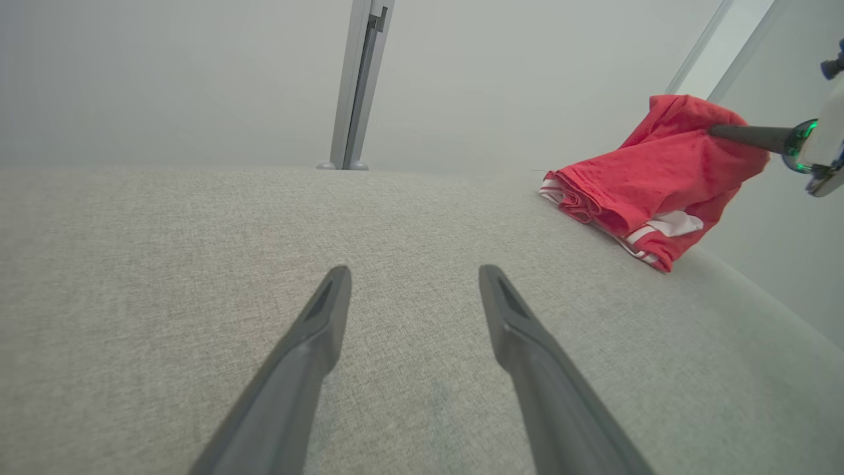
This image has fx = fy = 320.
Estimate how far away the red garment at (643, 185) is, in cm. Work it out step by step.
True span ≈ 17.0 cm
Edges: (602, 228), (719, 107)
Span in pixels = sqrt((719 - 602)^2 + (228 - 107)^2) = 168 px
Distance from the camera = focal length * true span / span in pixels = 320 * 17.0 / 168 = 32.4 cm
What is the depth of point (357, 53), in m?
0.512
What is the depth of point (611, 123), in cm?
98.6
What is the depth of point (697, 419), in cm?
17.7
